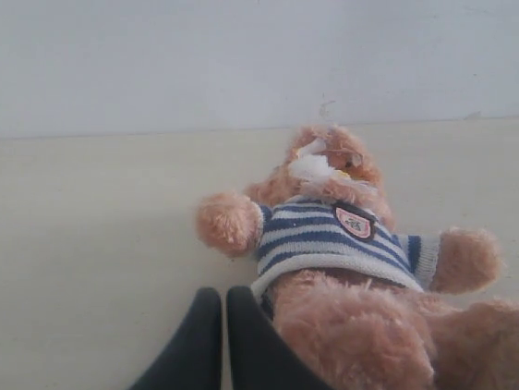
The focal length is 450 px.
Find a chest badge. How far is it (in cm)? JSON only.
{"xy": [356, 221], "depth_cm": 30.6}
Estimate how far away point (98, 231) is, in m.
0.48
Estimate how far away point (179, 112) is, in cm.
66.6
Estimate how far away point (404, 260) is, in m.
0.31
